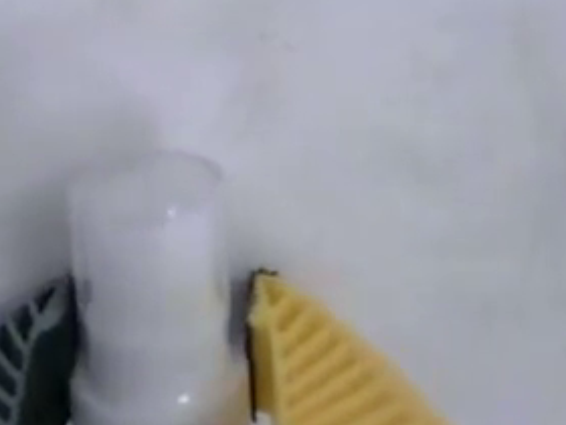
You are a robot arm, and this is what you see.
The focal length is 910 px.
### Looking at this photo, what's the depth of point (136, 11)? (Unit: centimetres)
12.8 cm

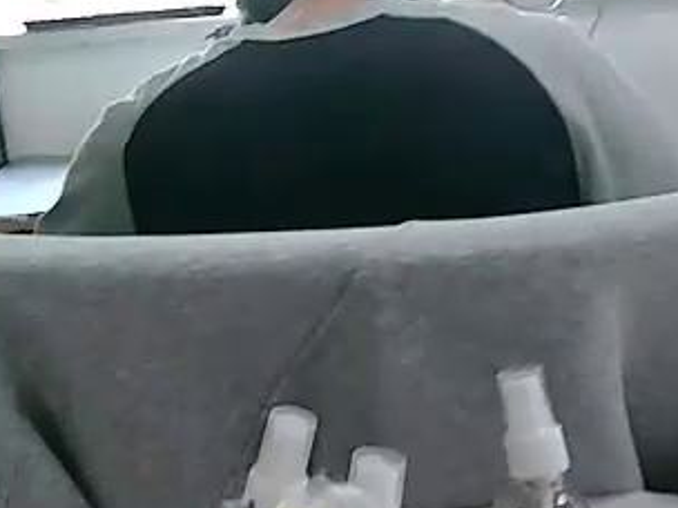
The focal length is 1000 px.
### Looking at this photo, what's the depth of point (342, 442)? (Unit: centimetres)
57.2 cm

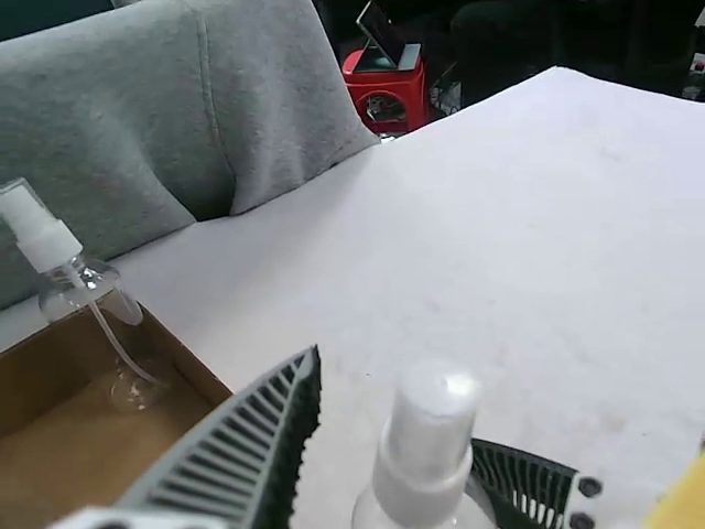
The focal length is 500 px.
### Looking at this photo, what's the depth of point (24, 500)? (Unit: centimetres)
32.3 cm

